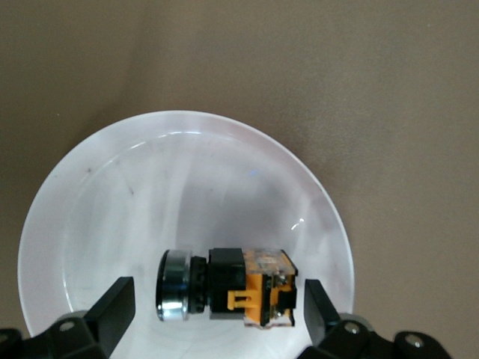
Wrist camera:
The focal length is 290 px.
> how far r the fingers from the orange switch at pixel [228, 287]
The gap between the jaw tips and the orange switch at pixel [228, 287] is about 2.9 cm.
